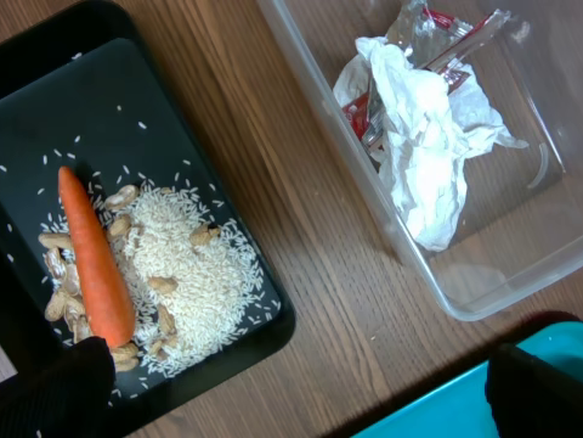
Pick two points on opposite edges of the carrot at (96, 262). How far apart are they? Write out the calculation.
Real size ≈ 13.3 cm
Edge pixels: (70, 169), (120, 345)
Size in the image = sqrt((120 - 70)^2 + (345 - 169)^2) = 183 px
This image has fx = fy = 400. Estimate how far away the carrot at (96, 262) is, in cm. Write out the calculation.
Distance = focal length * real size / size in the image = 400 * 13.3 / 183 = 29.1 cm
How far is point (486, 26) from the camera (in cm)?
29.2
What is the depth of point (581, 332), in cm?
32.7
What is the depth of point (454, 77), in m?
0.301
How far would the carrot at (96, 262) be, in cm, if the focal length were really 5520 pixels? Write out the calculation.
Distance = focal length * real size / size in the image = 5520 * 13.3 / 183 = 401.2 cm
